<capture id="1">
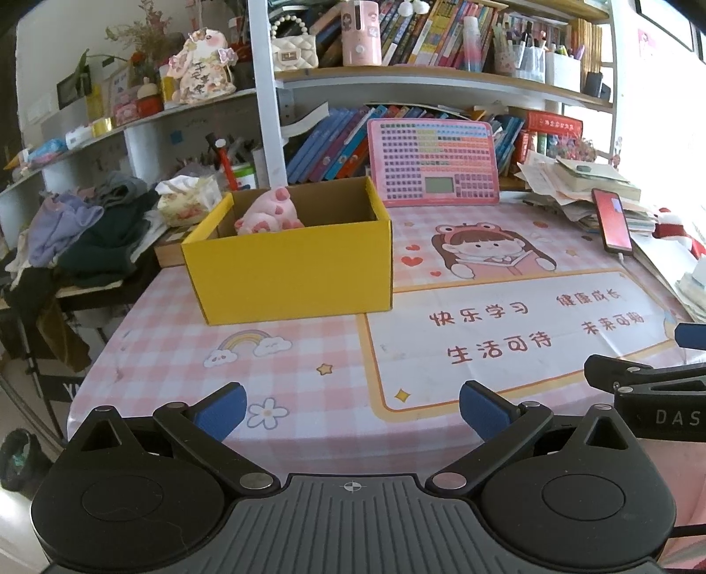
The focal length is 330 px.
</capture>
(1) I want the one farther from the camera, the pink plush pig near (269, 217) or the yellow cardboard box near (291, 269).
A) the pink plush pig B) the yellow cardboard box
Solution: A) the pink plush pig
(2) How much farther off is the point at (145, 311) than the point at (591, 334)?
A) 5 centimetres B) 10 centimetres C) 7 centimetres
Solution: B) 10 centimetres
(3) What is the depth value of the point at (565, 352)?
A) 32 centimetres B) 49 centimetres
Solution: A) 32 centimetres
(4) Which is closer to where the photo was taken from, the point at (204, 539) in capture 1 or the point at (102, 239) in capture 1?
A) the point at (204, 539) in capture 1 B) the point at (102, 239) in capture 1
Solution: A) the point at (204, 539) in capture 1
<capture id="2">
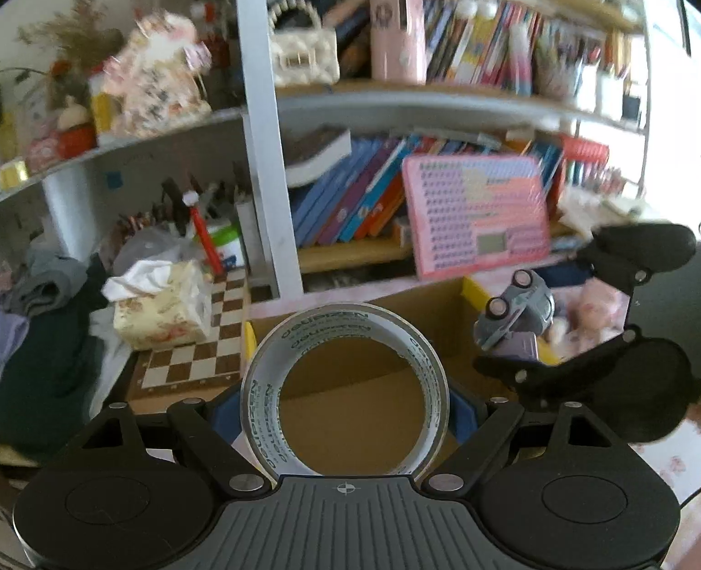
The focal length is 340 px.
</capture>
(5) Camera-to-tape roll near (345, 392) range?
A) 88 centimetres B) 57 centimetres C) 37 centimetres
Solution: C) 37 centimetres
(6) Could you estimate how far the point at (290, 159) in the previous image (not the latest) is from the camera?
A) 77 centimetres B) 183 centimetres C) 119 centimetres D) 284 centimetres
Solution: A) 77 centimetres
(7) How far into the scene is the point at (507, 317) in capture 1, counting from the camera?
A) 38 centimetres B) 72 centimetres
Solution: A) 38 centimetres
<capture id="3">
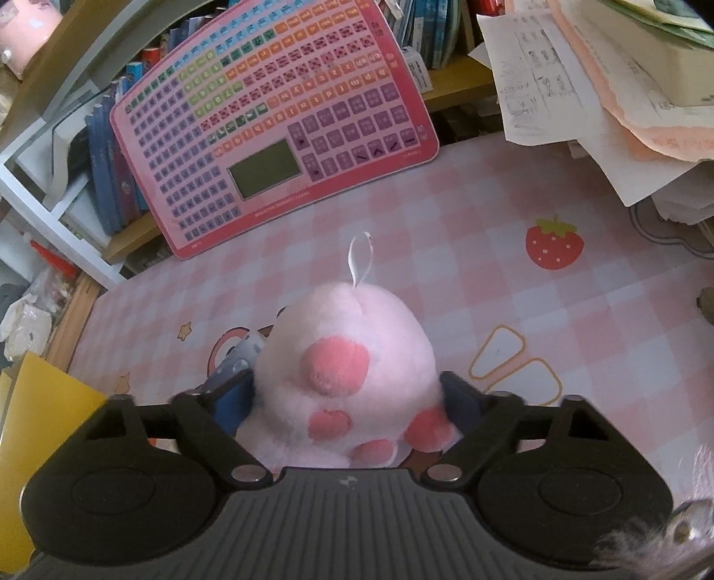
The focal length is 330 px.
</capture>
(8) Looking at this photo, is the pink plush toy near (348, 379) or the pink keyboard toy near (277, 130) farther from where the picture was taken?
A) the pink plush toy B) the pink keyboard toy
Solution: B) the pink keyboard toy
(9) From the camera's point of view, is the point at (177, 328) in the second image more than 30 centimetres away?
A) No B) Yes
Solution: B) Yes
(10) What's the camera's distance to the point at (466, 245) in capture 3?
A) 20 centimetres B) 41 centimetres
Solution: A) 20 centimetres
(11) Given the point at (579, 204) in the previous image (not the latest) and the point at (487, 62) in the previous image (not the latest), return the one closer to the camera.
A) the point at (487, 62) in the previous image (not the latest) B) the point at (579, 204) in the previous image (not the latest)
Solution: A) the point at (487, 62) in the previous image (not the latest)
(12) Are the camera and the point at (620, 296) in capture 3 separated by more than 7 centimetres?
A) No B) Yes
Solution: B) Yes
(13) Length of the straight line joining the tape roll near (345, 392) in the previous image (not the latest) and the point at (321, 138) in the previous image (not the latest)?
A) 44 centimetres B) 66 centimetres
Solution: A) 44 centimetres
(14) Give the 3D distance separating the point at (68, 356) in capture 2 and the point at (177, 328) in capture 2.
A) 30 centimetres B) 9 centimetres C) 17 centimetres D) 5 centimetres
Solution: C) 17 centimetres
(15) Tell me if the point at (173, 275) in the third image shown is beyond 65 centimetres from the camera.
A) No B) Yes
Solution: A) No
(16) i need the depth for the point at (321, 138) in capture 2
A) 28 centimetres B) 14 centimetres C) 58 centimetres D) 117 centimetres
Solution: C) 58 centimetres
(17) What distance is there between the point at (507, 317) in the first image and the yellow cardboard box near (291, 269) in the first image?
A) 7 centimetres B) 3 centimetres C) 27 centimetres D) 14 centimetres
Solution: C) 27 centimetres
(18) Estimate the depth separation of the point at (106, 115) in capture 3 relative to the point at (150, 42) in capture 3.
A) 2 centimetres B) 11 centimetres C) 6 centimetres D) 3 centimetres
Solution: C) 6 centimetres
